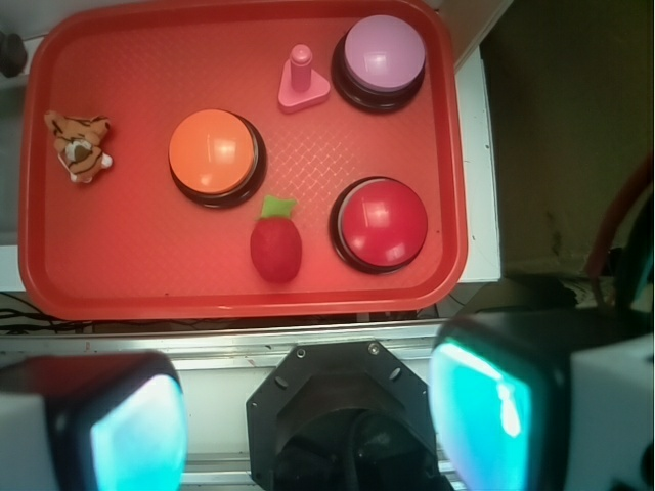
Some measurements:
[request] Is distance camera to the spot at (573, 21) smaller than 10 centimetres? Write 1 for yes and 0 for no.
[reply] 0
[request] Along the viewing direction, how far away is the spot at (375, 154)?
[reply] 31.5 centimetres.
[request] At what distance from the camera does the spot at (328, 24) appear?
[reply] 32.3 centimetres.
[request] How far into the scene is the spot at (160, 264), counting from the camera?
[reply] 30.5 centimetres.
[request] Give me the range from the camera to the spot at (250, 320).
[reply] 30.0 centimetres.
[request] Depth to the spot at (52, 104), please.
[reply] 31.2 centimetres.
